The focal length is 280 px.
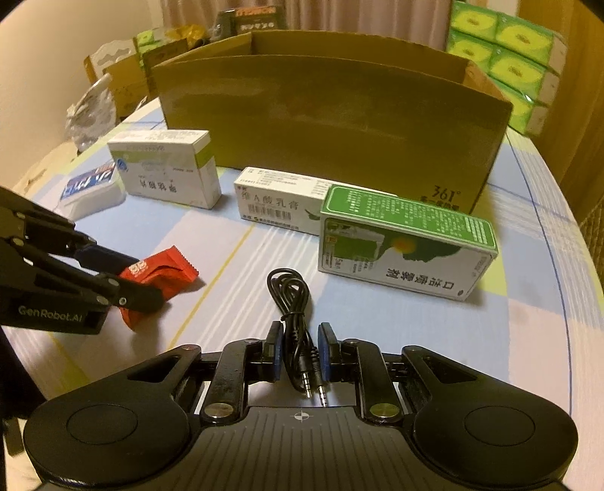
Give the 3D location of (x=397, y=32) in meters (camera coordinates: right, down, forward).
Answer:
(0.493, -1.165, 1.029)

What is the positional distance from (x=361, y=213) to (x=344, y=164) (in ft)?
0.31

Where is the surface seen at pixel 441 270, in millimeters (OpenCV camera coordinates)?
(91, 7, 167)

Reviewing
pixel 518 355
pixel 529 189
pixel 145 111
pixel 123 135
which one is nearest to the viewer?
pixel 518 355

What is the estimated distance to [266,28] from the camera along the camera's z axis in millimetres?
498

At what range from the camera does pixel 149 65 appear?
866 mm

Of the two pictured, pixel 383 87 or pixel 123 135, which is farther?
pixel 123 135

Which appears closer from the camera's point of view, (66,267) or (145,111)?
(66,267)

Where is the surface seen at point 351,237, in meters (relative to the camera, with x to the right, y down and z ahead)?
(0.031, -0.014, 0.170)

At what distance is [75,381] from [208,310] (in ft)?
0.40

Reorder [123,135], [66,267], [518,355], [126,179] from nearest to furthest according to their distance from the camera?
[66,267]
[518,355]
[123,135]
[126,179]

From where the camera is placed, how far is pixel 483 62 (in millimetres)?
395

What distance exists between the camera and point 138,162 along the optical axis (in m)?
0.23

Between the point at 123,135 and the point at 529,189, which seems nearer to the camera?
the point at 123,135

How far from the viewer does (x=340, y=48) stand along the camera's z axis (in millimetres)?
315

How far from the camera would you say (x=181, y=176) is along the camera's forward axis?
0.743 feet

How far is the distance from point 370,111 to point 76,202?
12.17 inches

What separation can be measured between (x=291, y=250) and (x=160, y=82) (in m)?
0.23

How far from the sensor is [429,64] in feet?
0.93

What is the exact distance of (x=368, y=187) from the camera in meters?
0.25

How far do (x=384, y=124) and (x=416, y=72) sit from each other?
0.05 meters

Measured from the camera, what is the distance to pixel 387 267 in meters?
0.18

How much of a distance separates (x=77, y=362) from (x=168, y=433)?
18.0cm
